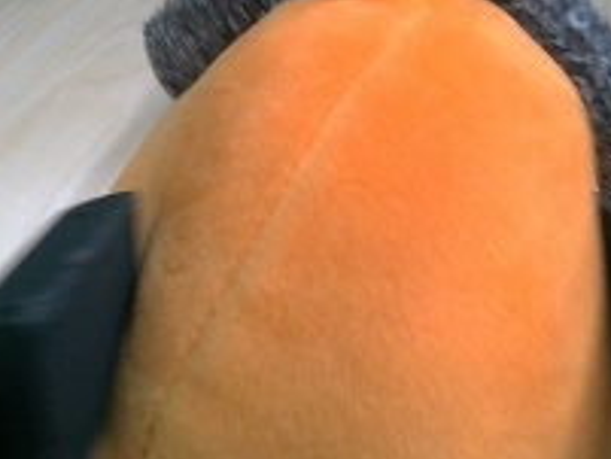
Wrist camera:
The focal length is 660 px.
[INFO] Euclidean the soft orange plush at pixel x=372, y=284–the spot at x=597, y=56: 79 mm
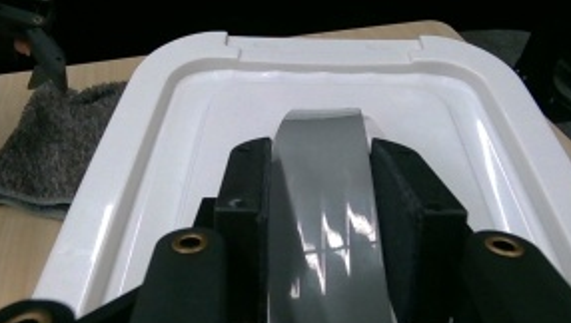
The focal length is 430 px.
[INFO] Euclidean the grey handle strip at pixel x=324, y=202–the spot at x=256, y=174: 15 mm
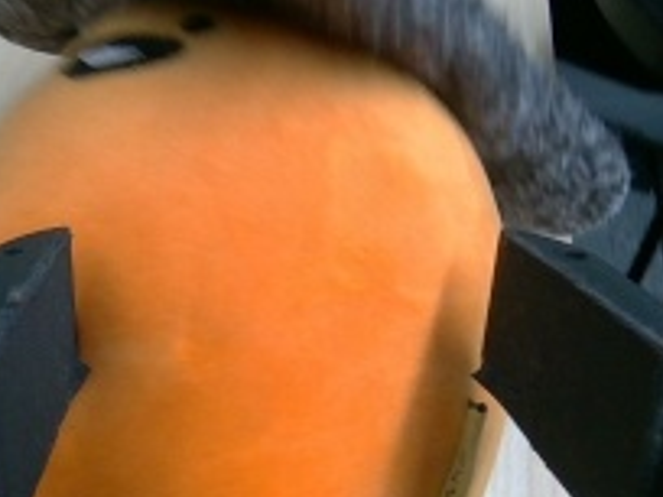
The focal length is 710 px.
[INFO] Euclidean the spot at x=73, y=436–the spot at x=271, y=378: 27 mm
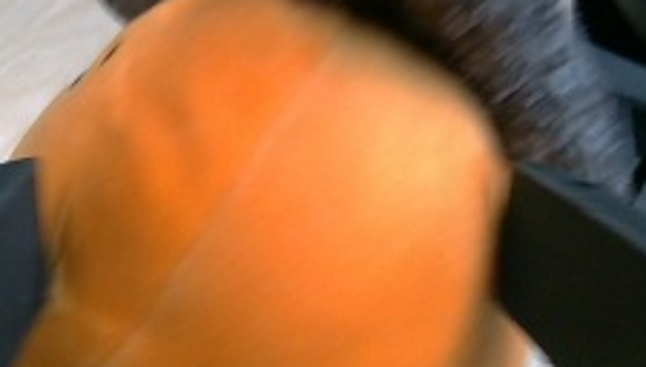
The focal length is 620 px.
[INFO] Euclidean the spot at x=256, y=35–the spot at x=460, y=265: 45 mm
